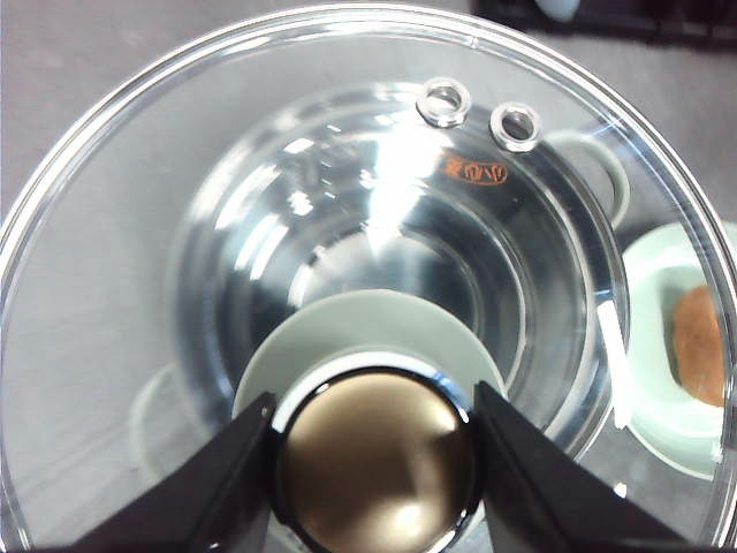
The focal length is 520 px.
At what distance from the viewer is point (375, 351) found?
0.358 feet

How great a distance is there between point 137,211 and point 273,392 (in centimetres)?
35.0

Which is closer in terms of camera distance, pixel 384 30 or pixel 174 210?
pixel 384 30

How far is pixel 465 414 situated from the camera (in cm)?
10.8

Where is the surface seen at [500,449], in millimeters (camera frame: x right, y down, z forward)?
(22, 33, 98)

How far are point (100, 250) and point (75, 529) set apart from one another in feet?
0.664

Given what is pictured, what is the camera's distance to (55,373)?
388 mm

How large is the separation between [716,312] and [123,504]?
0.389 m

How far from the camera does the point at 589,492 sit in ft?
0.263

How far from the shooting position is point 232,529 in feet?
0.292

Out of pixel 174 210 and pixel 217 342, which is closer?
pixel 217 342

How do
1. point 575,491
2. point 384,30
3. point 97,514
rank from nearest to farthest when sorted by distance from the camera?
point 575,491, point 384,30, point 97,514

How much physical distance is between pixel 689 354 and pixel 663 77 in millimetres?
259

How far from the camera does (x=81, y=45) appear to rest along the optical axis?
1.440 ft

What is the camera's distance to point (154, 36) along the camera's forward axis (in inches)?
17.62

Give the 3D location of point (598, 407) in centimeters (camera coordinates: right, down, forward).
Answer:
(9.9, 6.1, 24.2)

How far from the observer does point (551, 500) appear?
79mm

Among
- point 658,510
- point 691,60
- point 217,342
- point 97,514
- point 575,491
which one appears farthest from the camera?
point 691,60

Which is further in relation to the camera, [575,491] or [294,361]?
[294,361]

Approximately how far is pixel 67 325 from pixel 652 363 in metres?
0.458

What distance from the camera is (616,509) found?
7.6 centimetres

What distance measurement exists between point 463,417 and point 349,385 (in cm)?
2.4

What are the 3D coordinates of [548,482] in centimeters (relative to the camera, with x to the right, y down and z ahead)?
(2.6, 3.3, 8.4)
